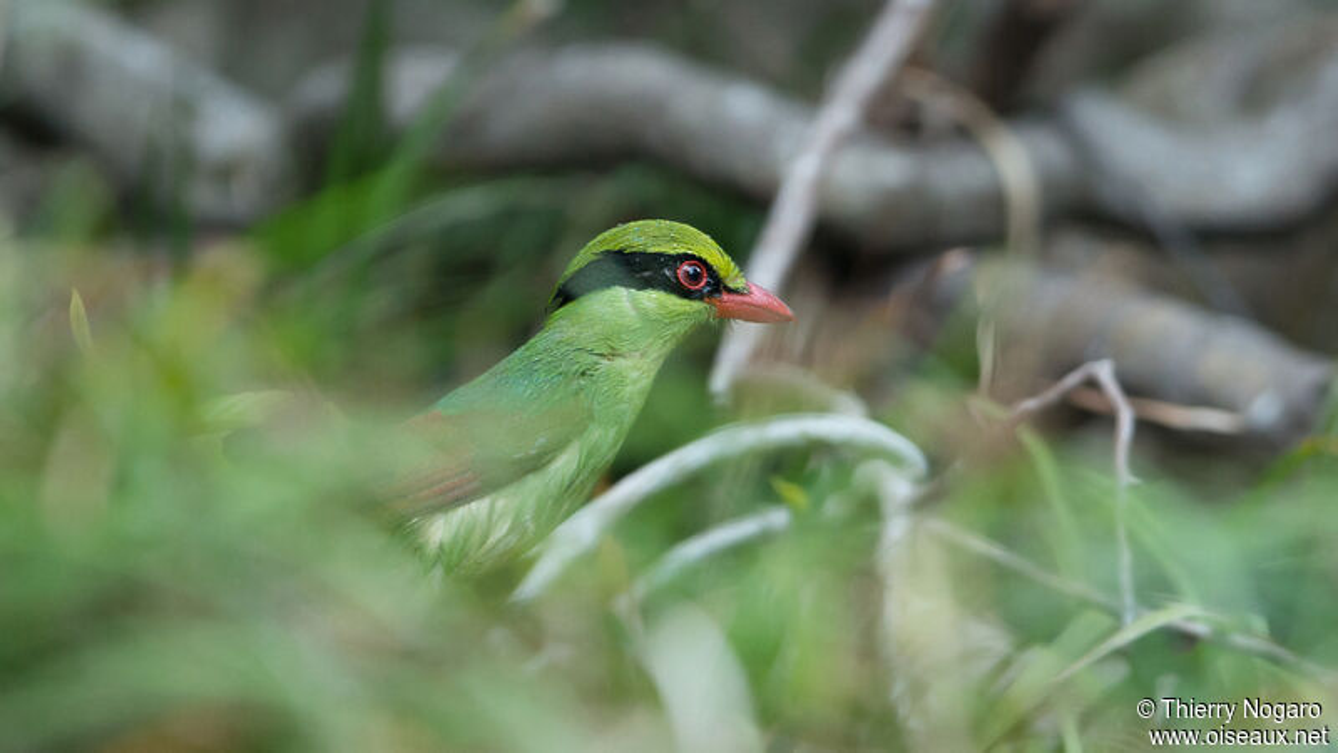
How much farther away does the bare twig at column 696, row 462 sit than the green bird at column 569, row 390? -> 13.2 cm
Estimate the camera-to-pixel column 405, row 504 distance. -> 43.3 cm
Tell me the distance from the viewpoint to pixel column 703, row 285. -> 46.1 cm
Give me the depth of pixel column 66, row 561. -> 48.8 cm
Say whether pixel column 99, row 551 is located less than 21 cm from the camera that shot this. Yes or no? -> No
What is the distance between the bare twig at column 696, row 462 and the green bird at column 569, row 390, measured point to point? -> 13.8 cm
